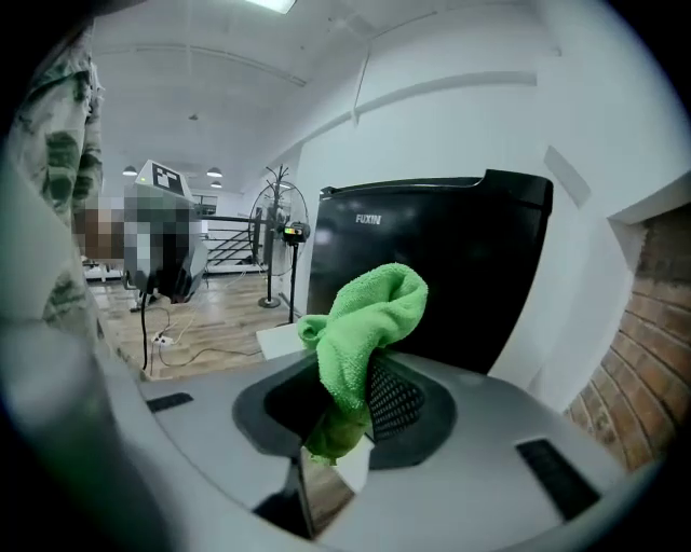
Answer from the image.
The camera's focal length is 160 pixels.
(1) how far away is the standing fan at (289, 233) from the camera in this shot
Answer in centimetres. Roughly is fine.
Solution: 122 cm
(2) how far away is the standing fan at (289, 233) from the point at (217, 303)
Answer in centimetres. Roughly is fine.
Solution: 150 cm
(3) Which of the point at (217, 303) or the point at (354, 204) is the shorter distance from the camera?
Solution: the point at (354, 204)
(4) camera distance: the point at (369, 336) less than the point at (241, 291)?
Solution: yes
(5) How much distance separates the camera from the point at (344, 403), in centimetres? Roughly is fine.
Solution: 9 cm
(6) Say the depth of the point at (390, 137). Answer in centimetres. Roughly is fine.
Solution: 85 cm
